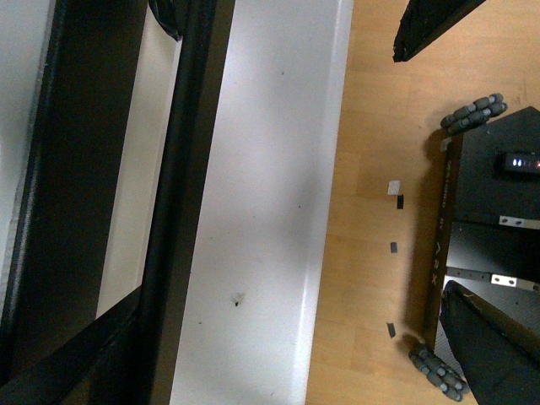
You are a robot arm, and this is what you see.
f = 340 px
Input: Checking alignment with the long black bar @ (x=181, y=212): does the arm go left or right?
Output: left
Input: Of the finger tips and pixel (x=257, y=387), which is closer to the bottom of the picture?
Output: pixel (x=257, y=387)
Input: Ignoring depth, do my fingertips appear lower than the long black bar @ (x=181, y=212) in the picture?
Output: yes
